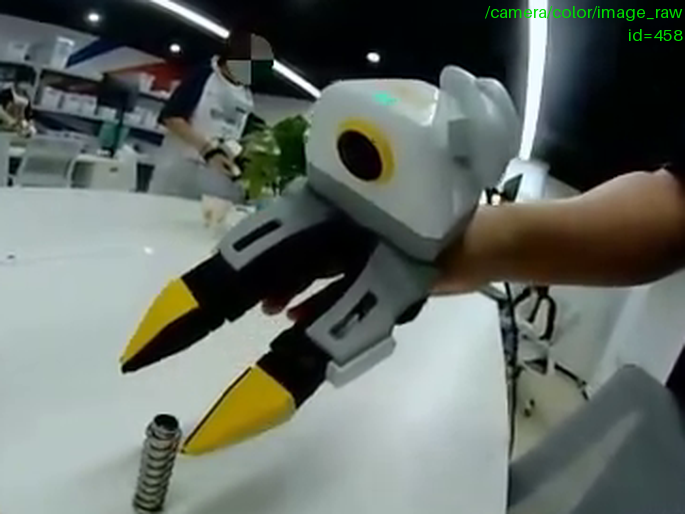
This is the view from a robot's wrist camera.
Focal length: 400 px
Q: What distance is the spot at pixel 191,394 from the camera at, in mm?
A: 265 mm from the camera.
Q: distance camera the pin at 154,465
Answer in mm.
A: The camera is 145 mm from the pin at 154,465.
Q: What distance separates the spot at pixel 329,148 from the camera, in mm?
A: It's 169 mm away.
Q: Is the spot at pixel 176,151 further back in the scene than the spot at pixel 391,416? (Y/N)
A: Y.
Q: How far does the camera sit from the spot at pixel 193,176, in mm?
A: Depth: 1426 mm.
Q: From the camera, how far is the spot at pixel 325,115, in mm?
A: I'd say 160 mm.
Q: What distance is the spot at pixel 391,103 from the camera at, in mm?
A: Maybe 145 mm.
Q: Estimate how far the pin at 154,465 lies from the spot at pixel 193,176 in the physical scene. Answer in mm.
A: Approximately 1425 mm.
